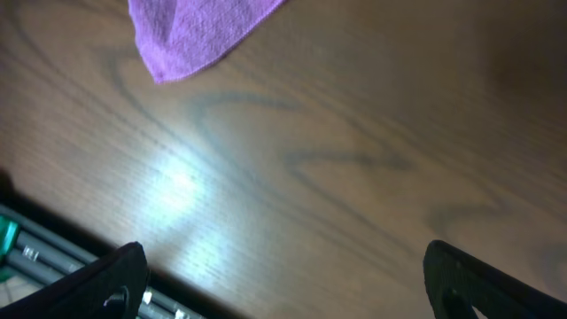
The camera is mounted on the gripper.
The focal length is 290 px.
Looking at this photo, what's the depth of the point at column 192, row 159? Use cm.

I'd say 26.5 centimetres.

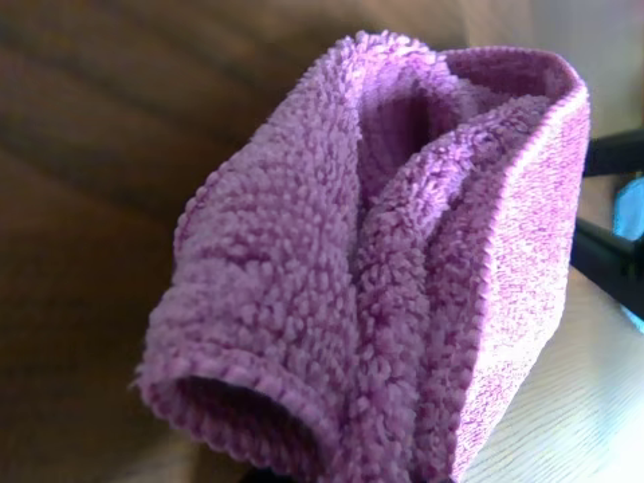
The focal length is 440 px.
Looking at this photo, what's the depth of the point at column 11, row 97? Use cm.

I'd say 7.3 centimetres.

